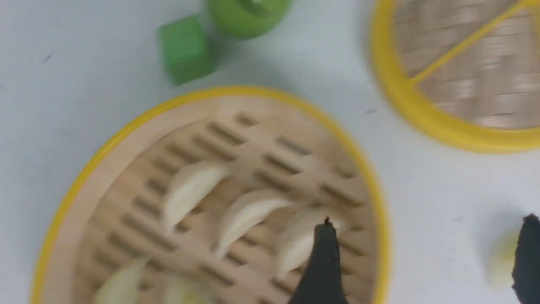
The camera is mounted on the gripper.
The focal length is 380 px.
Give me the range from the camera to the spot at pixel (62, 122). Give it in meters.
Maybe 0.341 metres.
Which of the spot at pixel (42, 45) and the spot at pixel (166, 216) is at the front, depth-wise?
The spot at pixel (166, 216) sits closer.
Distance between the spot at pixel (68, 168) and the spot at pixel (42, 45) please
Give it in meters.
Just about 0.126 metres.
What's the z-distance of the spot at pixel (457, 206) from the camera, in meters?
Depth: 0.290 metres.
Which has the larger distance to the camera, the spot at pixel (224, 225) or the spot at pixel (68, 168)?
I'd go with the spot at pixel (68, 168).
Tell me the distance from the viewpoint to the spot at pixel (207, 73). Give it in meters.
Maybe 0.336 metres.
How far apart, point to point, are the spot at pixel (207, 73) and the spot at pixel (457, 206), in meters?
About 0.231 metres.
